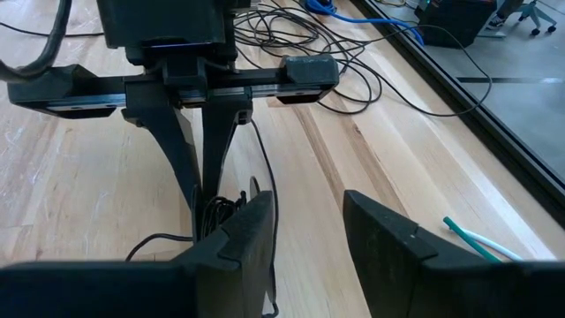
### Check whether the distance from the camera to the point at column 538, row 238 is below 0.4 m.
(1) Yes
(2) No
1

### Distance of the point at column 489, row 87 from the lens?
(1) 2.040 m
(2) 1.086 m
1

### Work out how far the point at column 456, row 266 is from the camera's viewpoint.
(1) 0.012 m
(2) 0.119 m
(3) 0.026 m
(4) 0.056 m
4

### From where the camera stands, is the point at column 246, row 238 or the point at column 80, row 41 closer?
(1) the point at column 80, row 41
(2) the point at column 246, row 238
2

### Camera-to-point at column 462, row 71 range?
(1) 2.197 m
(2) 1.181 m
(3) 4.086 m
1

